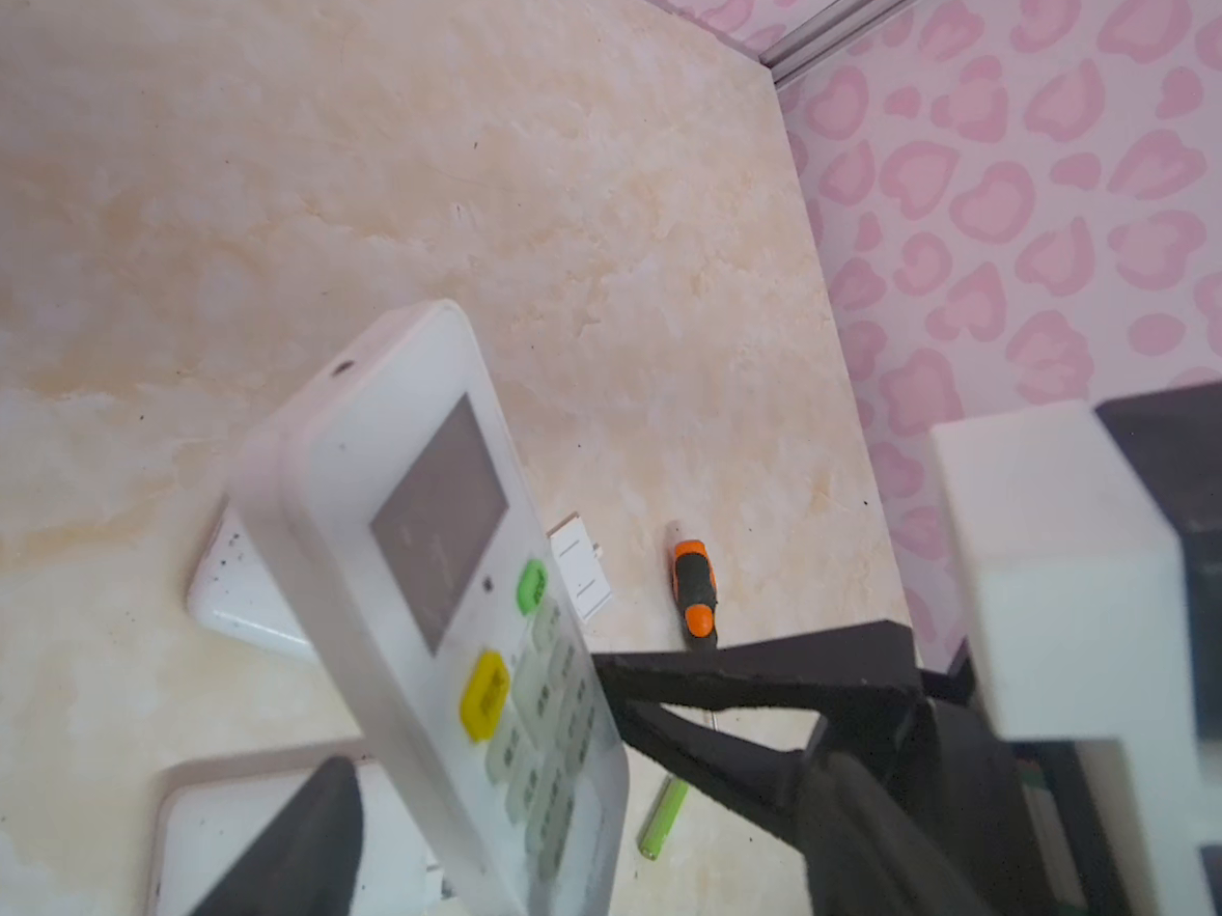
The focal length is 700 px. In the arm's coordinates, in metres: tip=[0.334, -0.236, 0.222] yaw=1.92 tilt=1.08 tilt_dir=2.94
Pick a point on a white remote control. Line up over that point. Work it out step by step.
White remote control: at (378, 488)
Spot straight below the gripper: (464, 787)
Offset right in the image ~ -0.027 m
Offset up in the image ~ 0.037 m
Image right, in the arm's axes = (cos(yaw), sin(yaw)) = (cos(1.92), sin(1.92)) = (-0.342, 0.940)
Image up, in the arm's axes = (-sin(yaw), cos(yaw)) = (-0.940, -0.342)
Move = offset right * image right + offset up * image up = -0.027 * (-0.342, 0.940) + 0.037 * (-0.940, -0.342) = (-0.026, -0.038) m
Goal = tip + move = (0.334, -0.236) + (-0.026, -0.038) = (0.308, -0.274) m
Length of the move = sqrt((-0.026)**2 + (-0.038)**2) = 0.046 m
Lined up to begin with (within 0.02 m)? 0.046 >= 0.02, so no
